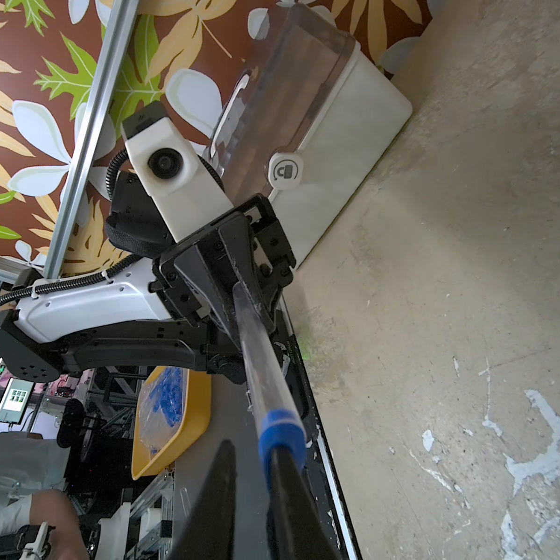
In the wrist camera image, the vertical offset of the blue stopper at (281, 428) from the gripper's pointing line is 0.8 centimetres up.
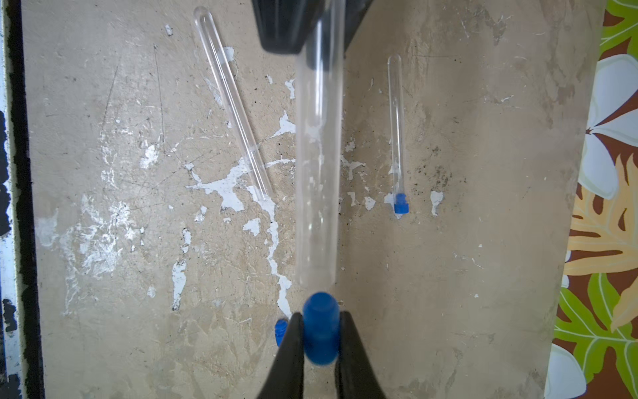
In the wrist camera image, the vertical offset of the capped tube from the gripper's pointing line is 3.8 centimetres up.
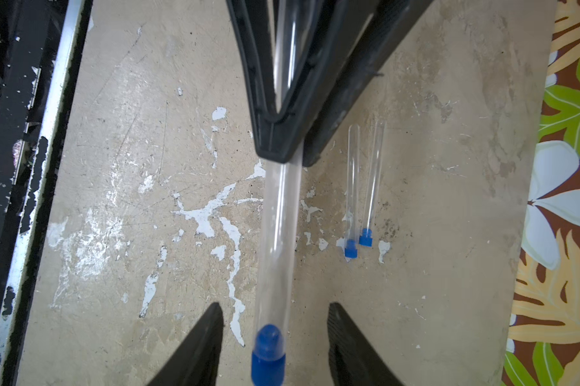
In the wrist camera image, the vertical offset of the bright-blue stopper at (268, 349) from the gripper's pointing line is 0.7 centimetres down.
